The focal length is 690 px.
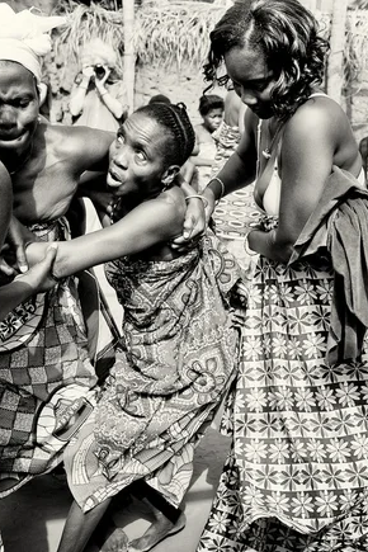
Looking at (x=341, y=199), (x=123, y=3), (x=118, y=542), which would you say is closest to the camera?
(x=341, y=199)

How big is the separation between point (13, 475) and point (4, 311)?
101 centimetres

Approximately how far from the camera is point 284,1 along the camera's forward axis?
7.19 feet

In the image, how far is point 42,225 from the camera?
254 centimetres

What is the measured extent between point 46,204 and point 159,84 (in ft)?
28.0

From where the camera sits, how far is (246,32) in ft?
7.03

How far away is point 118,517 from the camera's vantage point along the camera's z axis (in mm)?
3007

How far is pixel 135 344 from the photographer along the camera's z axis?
2.54 meters

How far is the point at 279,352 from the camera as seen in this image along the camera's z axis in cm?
245

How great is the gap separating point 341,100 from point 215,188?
8171 millimetres

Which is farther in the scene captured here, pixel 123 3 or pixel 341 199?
pixel 123 3

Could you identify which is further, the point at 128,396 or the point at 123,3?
the point at 123,3

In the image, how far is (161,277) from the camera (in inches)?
96.7

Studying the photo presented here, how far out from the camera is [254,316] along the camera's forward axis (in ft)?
8.31

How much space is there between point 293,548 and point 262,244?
47.3 inches

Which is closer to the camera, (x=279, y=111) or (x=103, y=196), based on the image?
(x=279, y=111)

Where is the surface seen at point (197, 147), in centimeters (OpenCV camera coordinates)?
(15, -147, 794)

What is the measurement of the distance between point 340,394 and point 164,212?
0.89m

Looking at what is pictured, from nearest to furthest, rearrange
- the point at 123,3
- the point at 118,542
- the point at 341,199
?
the point at 341,199 → the point at 118,542 → the point at 123,3

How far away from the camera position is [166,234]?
2360mm

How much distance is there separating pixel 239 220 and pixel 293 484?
353 cm

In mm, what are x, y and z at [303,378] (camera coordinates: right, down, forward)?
(425, 365, 2425)

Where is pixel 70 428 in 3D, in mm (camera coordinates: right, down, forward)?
(-421, 565, 2519)
